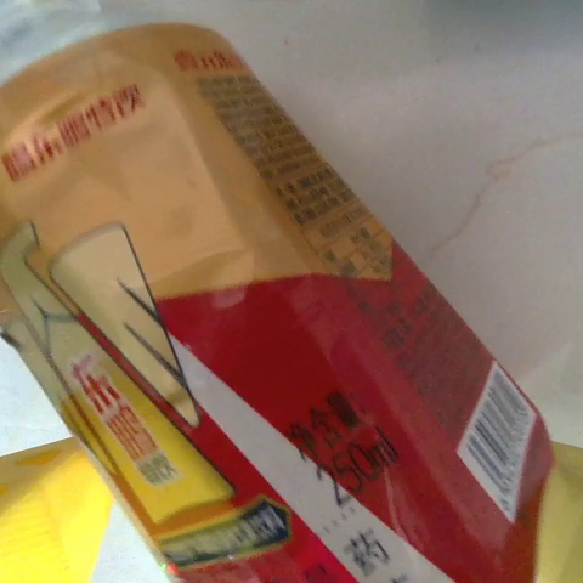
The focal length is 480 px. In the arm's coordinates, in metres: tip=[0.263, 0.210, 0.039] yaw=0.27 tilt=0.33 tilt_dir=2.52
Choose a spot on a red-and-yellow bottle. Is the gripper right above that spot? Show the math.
Red-and-yellow bottle: pixel (288, 366)
Spot straight below the gripper: (315, 462)
Error right in the image ≈ 0.001 m
Error up in the image ≈ 0.030 m
Image right, in the arm's axes = (cos(yaw), sin(yaw)) = (cos(0.27), sin(0.27)) = (0.964, 0.267)
Image up, in the arm's axes = (-sin(yaw), cos(yaw)) = (-0.267, 0.964)
Move = error right × image right + error up × image up = 0.001 × (0.964, 0.267) + 0.030 × (-0.267, 0.964) = (-0.007, 0.029) m
New position = tip + move = (0.263, 0.210) + (-0.007, 0.029) = (0.256, 0.239) m
Distance to move = √((-0.007)² + 0.029²) = 0.030 m
Lined up (within 0.02 m)? 0.030 ≥ 0.02, so no
